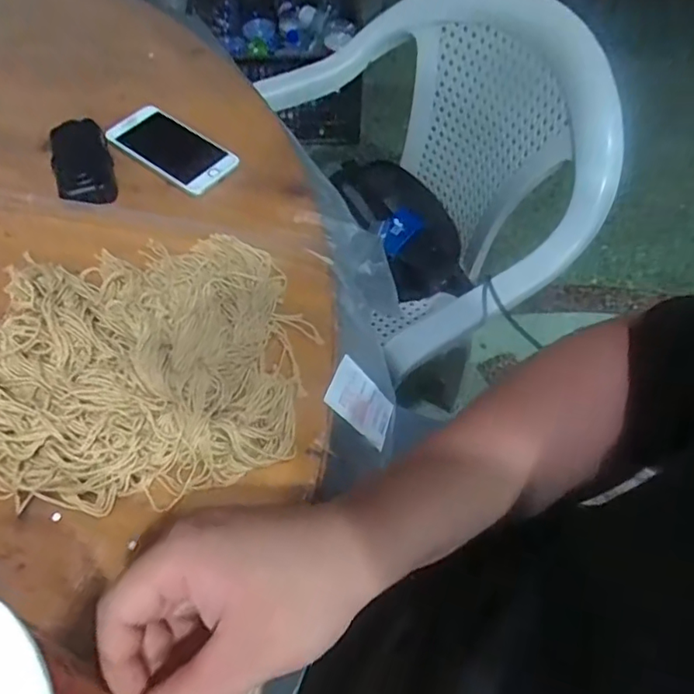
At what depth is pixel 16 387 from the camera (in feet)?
1.339

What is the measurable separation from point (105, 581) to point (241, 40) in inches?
57.11

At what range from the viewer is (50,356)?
1.334ft

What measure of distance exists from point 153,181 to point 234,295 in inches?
6.81

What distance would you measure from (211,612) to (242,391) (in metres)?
0.193

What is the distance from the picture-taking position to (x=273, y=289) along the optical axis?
0.465 metres

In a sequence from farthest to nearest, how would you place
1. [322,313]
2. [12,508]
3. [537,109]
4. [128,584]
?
1. [537,109]
2. [322,313]
3. [12,508]
4. [128,584]

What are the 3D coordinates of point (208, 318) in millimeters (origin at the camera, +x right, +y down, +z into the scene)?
(-106, -22, 423)

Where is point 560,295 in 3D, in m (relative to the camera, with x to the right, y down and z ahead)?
(0.552, -0.134, 1.439)

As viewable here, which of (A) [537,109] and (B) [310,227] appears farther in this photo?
(A) [537,109]

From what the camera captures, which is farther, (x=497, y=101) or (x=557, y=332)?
(x=557, y=332)

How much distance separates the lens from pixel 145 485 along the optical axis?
38.3 centimetres

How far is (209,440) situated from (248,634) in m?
0.157

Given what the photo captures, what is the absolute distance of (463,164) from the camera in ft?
2.890

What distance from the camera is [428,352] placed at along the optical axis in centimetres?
64.8

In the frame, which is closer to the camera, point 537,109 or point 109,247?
point 109,247

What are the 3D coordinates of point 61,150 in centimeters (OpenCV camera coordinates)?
(-27.0, -18.6, 52.6)

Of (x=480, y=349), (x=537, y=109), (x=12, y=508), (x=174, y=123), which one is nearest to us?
(x=12, y=508)

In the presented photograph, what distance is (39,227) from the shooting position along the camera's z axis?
49.5 cm

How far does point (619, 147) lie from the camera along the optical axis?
2.893 feet

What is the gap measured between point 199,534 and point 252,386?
17.4cm

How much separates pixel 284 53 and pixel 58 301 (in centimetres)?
117.0

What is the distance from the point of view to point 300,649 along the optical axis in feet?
0.828
